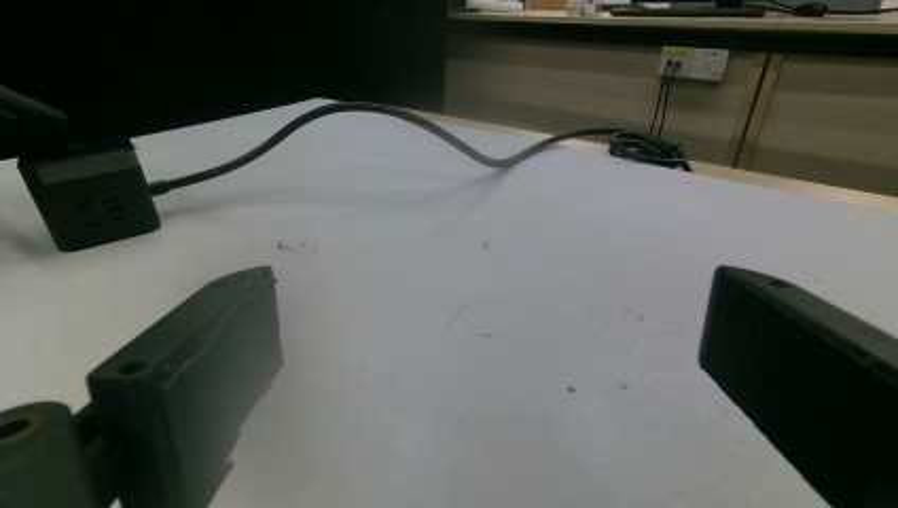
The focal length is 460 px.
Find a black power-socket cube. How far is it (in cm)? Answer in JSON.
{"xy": [85, 185], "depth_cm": 27.8}
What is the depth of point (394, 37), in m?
1.074
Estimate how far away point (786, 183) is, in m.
0.412
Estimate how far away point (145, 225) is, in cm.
30.6
